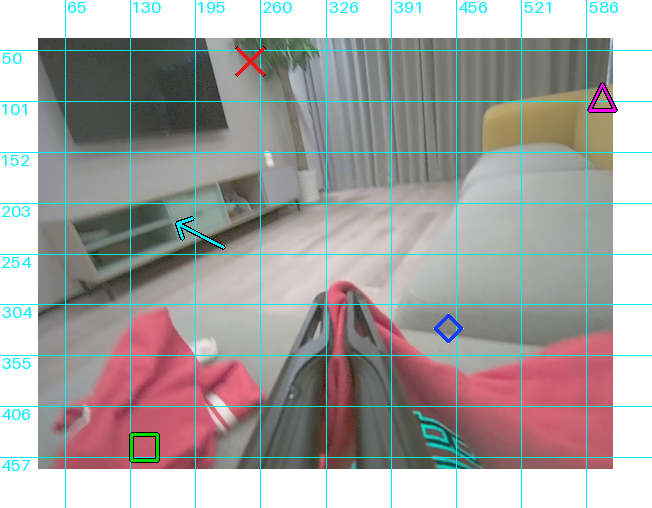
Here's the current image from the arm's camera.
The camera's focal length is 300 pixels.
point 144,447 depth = 23 centimetres
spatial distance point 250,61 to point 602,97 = 284 centimetres
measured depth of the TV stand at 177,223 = 206 centimetres
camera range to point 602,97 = 145 centimetres
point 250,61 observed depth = 303 centimetres
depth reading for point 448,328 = 48 centimetres
